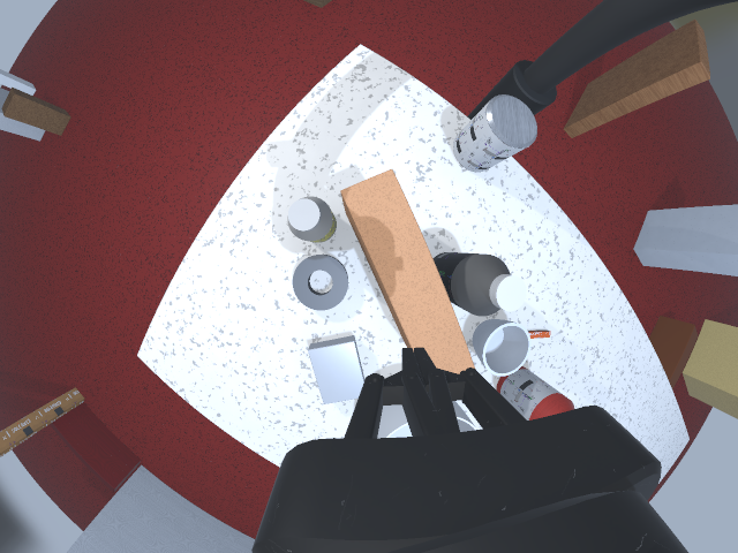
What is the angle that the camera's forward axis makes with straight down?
Approx. 6 degrees
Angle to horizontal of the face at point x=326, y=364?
Approx. 0 degrees
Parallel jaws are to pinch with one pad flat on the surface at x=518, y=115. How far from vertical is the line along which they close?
Approx. 0 degrees
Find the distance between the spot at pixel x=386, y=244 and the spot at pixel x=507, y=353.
Approx. 28 centimeters
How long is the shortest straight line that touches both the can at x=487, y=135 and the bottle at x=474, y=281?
Approx. 12 centimeters
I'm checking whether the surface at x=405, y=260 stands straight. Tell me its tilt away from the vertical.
Approx. 90 degrees
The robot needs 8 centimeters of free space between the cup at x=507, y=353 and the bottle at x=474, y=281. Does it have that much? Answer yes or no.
No
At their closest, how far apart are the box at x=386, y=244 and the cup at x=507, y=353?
Approx. 5 centimeters
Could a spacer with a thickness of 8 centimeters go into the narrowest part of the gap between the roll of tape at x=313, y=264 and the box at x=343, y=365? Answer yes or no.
No
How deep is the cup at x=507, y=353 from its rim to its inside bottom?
Approx. 6 centimeters
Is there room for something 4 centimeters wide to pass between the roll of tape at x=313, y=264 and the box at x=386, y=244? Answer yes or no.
No
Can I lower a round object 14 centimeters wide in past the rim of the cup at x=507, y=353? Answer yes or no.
No
